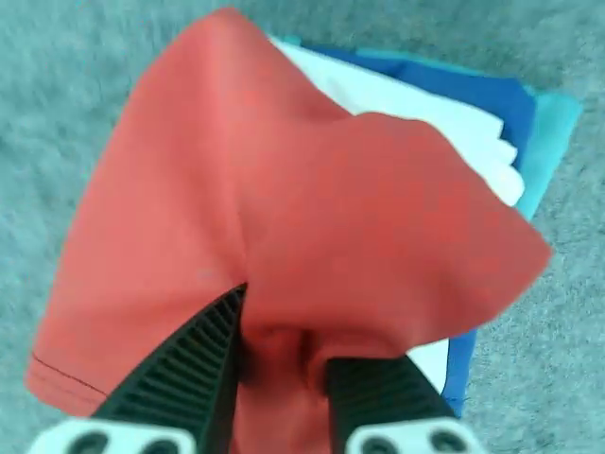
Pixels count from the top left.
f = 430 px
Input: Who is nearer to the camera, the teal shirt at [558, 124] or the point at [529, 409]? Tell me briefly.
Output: The teal shirt at [558, 124] is the nearer one.
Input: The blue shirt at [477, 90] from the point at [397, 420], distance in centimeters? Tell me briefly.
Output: 15.0 centimetres
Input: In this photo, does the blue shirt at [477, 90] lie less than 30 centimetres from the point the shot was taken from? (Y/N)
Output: Y
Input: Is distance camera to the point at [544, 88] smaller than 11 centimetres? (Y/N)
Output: N
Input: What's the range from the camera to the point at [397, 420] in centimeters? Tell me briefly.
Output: About 8.1 centimetres.
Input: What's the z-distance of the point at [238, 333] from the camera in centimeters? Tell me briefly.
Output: The camera is 11.4 centimetres from the point at [238, 333].
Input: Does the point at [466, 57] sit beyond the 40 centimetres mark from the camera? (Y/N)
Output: N
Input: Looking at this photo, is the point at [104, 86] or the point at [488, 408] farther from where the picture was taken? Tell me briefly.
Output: The point at [488, 408], I'd say.
